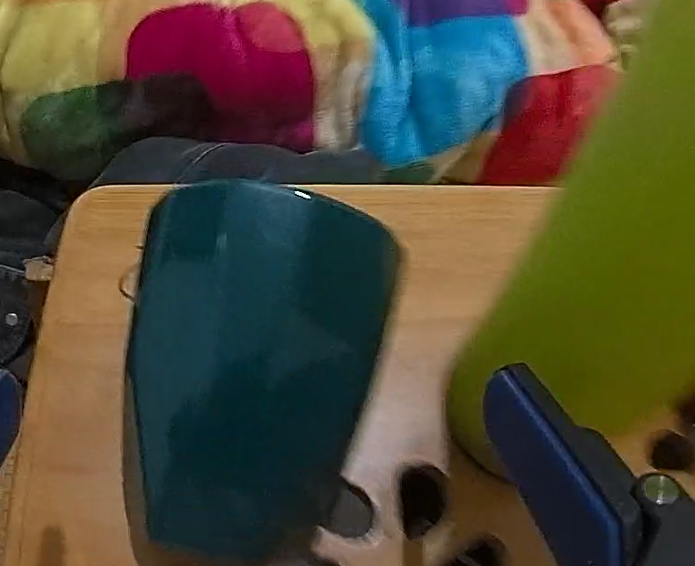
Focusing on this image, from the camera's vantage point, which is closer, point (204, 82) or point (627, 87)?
point (627, 87)

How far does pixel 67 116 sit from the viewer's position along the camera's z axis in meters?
0.343

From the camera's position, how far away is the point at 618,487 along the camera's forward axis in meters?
0.081

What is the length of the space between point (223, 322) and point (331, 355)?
25mm

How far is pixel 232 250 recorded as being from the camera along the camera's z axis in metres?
0.124

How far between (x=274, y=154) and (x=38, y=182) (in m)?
0.194

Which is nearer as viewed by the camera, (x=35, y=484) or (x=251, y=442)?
(x=251, y=442)

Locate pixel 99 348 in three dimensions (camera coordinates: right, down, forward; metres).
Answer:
(-0.088, 0.026, 0.187)

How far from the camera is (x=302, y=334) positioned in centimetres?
12.3

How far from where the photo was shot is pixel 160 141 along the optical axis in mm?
363

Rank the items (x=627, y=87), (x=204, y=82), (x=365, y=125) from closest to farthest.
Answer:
(x=627, y=87)
(x=204, y=82)
(x=365, y=125)

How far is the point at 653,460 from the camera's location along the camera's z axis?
0.190 metres

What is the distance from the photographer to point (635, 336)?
0.108 meters

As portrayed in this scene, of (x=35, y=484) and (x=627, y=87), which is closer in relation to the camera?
(x=627, y=87)

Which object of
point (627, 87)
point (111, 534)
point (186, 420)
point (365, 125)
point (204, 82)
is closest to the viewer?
point (627, 87)

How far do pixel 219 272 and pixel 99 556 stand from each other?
103 millimetres

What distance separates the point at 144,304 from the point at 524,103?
37.9 cm

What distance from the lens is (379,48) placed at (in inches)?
15.25

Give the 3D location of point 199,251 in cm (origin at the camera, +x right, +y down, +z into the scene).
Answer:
(-3.4, -0.7, 12.7)

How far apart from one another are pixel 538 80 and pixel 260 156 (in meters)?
0.238

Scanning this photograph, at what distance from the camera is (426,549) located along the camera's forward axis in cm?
16.5

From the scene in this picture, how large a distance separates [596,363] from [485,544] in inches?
3.26

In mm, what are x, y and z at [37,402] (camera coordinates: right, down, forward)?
(-105, 45, 171)
